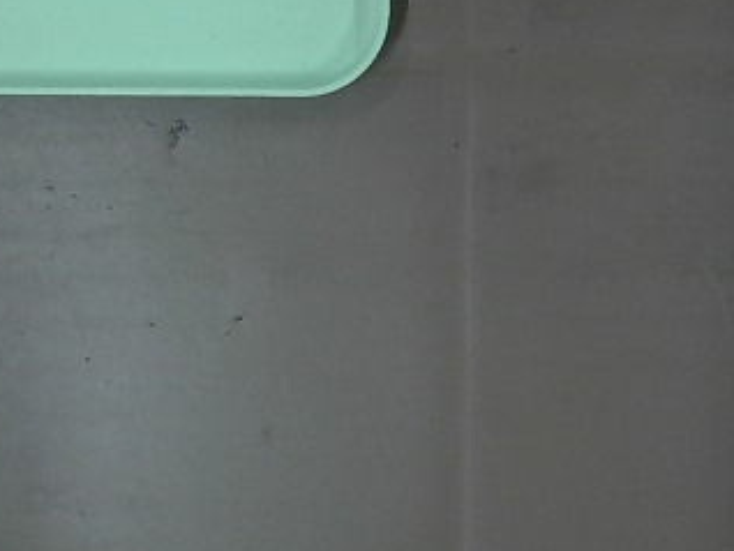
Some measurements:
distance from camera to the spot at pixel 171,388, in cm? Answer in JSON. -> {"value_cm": 46.2}
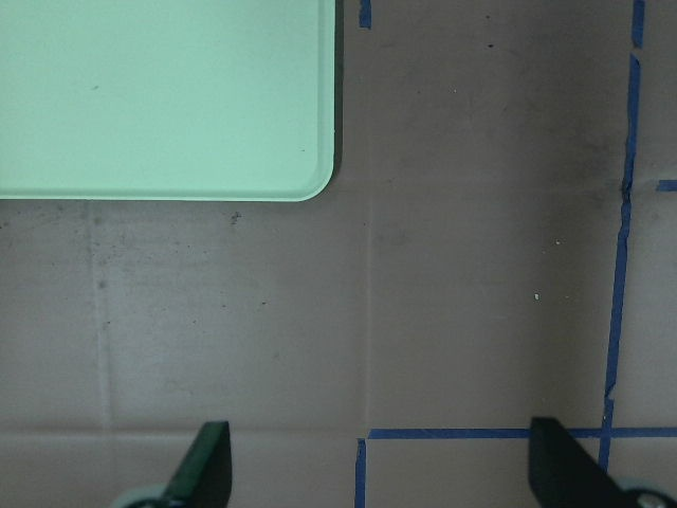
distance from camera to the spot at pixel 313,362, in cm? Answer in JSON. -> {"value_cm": 46.0}
